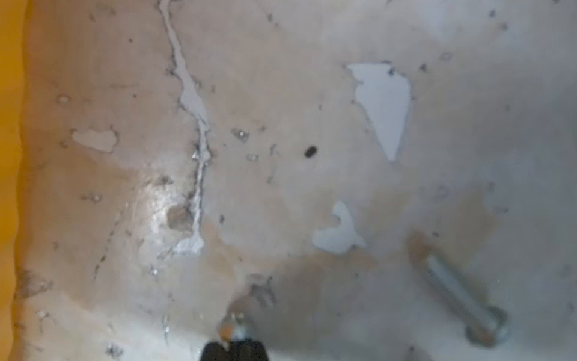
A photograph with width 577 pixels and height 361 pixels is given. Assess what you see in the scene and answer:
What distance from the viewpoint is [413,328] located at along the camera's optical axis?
0.11m

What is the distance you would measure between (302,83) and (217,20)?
21 millimetres

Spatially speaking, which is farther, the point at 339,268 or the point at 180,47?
the point at 339,268

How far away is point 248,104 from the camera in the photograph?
8.5cm

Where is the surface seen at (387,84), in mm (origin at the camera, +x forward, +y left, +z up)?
(86, -19, 19)

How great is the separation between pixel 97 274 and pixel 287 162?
54 millimetres

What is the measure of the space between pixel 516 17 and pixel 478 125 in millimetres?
20

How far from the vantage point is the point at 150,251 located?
0.313 ft

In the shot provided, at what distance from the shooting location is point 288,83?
84mm

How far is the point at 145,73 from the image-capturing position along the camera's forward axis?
3.18 inches

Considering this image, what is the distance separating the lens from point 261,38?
8.1cm

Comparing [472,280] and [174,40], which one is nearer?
[174,40]

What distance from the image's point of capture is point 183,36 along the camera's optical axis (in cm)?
7.9

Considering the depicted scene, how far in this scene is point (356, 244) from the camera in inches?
3.87

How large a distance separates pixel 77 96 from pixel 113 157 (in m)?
0.01

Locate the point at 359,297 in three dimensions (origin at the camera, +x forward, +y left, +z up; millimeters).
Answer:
(103, -15, -25)

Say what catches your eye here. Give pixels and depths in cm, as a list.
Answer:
- tiny silvery screw [236,325]: 10.4 cm
